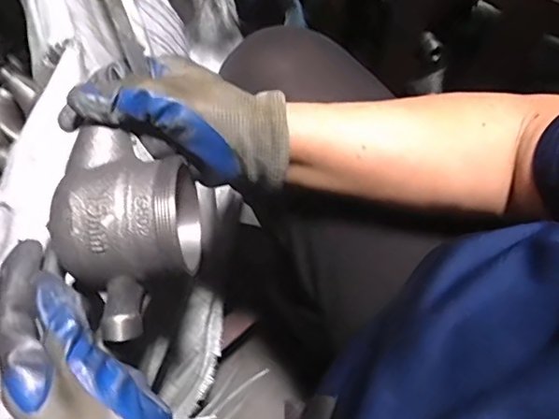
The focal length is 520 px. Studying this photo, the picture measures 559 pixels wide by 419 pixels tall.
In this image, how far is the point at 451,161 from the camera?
341mm

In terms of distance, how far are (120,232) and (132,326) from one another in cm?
6.9

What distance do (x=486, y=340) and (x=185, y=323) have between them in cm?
42.9

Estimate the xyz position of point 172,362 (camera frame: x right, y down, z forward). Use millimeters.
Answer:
(-126, 181, 614)

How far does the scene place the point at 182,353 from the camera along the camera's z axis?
2.030 feet

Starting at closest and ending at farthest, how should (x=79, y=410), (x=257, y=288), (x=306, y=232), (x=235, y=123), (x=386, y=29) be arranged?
(x=79, y=410) → (x=235, y=123) → (x=306, y=232) → (x=386, y=29) → (x=257, y=288)

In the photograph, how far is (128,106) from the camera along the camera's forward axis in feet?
1.04

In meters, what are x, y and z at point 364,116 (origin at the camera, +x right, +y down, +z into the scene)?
(0.057, -0.062, 0.349)

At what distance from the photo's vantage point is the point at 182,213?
0.35 meters

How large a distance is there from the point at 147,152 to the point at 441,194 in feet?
0.66

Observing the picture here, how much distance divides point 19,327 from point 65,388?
53 mm

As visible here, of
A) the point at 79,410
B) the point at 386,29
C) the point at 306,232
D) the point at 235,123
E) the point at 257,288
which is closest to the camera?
the point at 79,410

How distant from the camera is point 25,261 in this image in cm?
31.6

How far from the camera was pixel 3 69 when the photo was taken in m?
0.64

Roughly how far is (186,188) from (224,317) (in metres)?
0.37

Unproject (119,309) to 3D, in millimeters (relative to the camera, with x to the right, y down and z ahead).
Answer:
(-100, 62, 324)

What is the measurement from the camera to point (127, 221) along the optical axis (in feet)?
0.98

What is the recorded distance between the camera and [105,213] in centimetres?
29.7

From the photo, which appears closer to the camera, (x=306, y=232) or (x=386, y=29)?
(x=306, y=232)

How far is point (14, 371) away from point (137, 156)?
0.474 ft

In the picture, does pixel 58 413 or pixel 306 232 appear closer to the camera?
pixel 58 413

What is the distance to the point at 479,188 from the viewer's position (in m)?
0.35

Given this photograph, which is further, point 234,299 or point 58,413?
point 234,299
